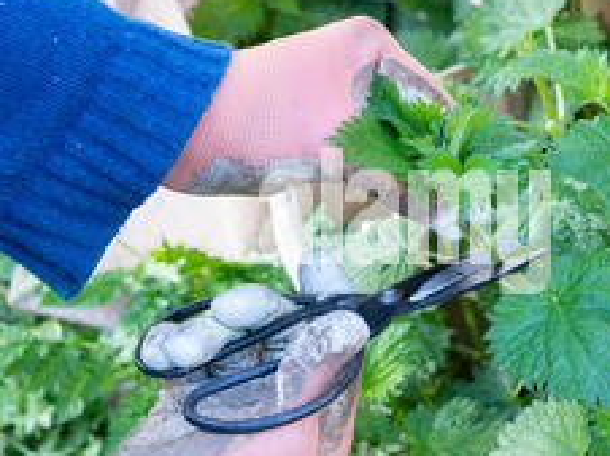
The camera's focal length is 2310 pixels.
Let me know the depth of the scissors. In cm, please. around 104.1 centimetres
which is deeper the black scissor handle at [246, 338] or the point at [160, 284] the point at [160, 284]
Estimate the real-world distance between the point at [184, 82] and the scissors at [309, 311]. In cm, please. around 11.7 centimetres
Find the distance between the point at [184, 82] and the camera. In cm, please. around 103.4 centimetres
Tell me the distance from the camera to the point at [309, 133]. In cm, please. around 104.6 centimetres
